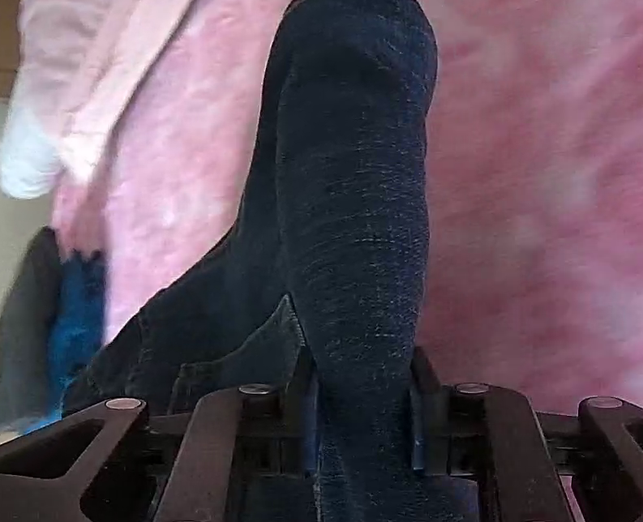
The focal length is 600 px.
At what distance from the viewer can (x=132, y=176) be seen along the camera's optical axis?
0.789m

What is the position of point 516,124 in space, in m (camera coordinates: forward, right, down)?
(0.288, 0.098, -0.068)

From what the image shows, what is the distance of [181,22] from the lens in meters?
0.720

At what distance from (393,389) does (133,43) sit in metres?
0.714

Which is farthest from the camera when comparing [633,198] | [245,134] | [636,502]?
[245,134]

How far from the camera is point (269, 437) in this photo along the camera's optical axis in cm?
9.3

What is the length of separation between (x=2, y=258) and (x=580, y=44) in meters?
2.015

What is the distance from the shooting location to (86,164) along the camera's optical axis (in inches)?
33.80

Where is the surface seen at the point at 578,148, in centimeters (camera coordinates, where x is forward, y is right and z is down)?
(25.4, 11.7, -5.0)

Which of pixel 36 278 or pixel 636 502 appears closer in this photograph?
pixel 636 502

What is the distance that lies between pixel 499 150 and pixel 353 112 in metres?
0.192

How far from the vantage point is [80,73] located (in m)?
0.744

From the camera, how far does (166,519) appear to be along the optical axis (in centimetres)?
6.4

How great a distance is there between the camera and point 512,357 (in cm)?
26.9

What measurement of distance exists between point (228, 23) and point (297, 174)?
542mm

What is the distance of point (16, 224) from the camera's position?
193.1 centimetres

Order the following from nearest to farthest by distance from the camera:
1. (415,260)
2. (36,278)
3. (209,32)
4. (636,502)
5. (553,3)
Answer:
(636,502) < (415,260) < (553,3) < (209,32) < (36,278)

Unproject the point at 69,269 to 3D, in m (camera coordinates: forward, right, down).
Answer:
(0.788, -0.351, 0.016)

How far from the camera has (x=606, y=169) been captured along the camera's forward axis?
24.0 centimetres

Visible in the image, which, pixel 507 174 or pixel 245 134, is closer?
pixel 507 174

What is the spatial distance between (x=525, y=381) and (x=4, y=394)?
0.762 meters

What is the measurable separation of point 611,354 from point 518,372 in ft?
0.163

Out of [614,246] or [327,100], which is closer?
[327,100]
